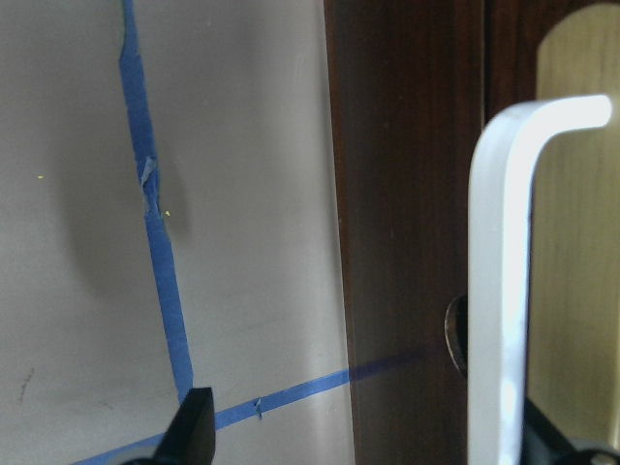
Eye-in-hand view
In order to align with the white handle at pixel (504, 292), should the arm translate left or right? right
From the hand camera, give the white handle at pixel (504, 292)'s vertical offset from the gripper centerline. 48 millimetres up
